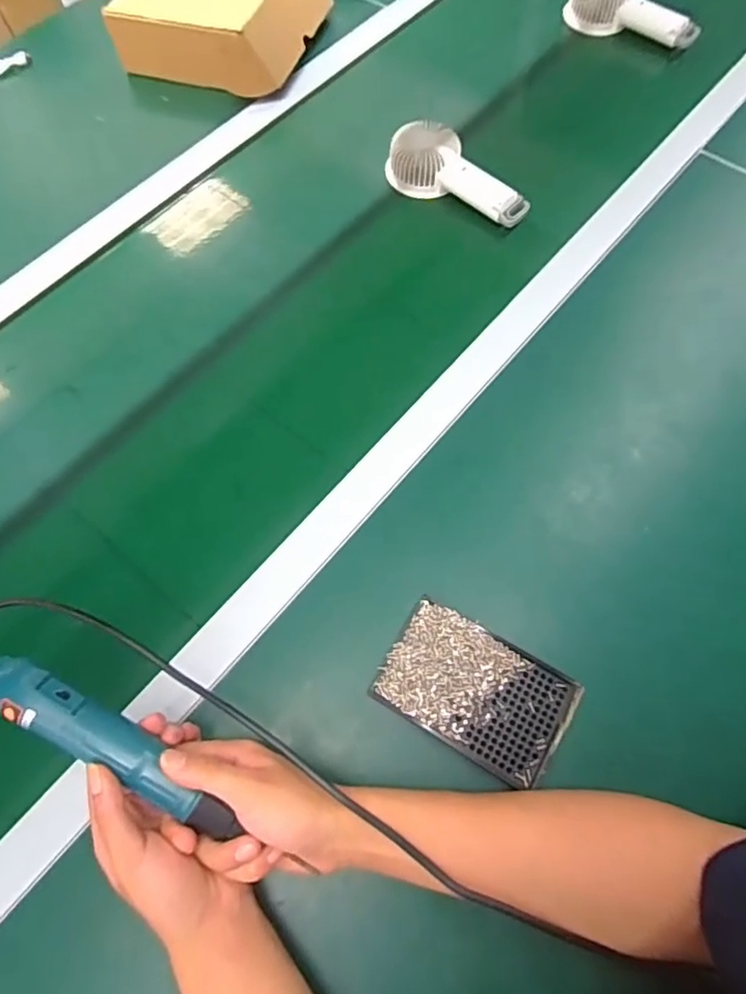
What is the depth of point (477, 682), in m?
0.417
